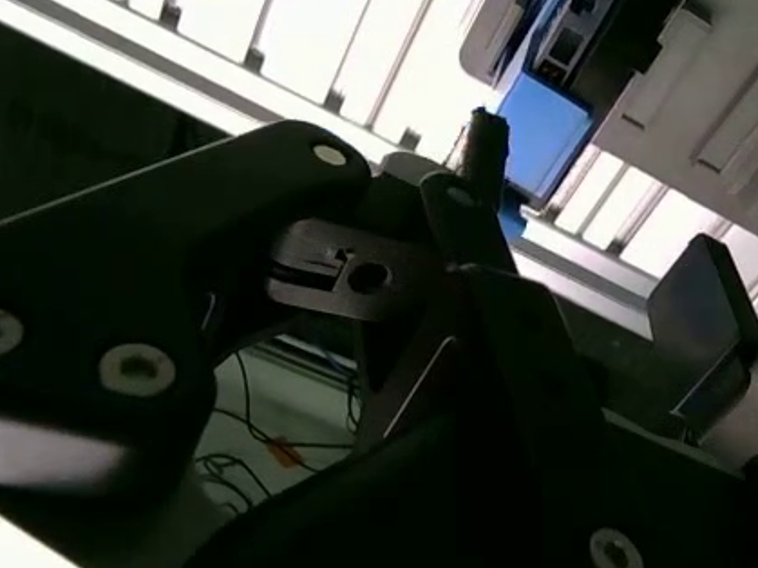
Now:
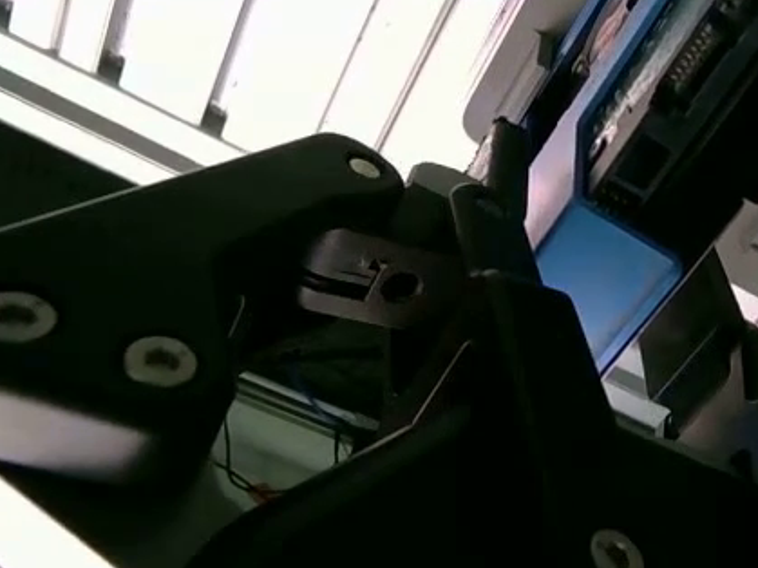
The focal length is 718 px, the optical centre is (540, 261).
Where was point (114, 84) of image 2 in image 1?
[173, 29]
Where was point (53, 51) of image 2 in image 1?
[123, 2]
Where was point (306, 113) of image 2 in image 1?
[331, 52]
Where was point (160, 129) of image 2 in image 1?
[209, 67]
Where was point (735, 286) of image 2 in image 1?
[689, 199]
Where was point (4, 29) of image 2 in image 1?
out of view
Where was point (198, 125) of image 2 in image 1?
[241, 64]
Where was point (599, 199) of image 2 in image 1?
[539, 73]
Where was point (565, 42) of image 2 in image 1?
out of view
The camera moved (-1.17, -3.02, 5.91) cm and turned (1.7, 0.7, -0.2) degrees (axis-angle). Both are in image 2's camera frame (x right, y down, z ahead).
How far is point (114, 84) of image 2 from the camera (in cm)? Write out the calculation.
In image 1: (173, 29)
Lens distortion: small
Corrected for the turn = (173, 29) rotated by (-1.7, -0.7, 0.2) degrees = (166, 50)
Parallax in x = 166 - 114 = 52 px
Pixels from centre = 166 - 540 = -374 px
Depth = (focal length * move right - pixels from centre * move ahead) / parallax = (718 * (-1.17) - (-374) * 5.91) / 52 = (-840.06 - (-2210.34)) / 52 = 1370.28 / 52 = 26.4 cm
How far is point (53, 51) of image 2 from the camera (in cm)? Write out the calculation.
In image 1: (123, 2)
Lens distortion: small
Corrected for the turn = (123, 2) rotated by (-1.7, -0.7, 0.2) degrees = (116, 23)
Parallax in x = 116 - 53 = 63 px
Pixels from centre = 116 - 540 = -424 px
Depth = (focal length * move right - pixels from centre * move ahead) / parallax = (718 * (-1.17) - (-424) * 5.91) / 63 = (-840.06 - (-2505.84)) / 63 = 1665.78 / 63 = 26.4 cm
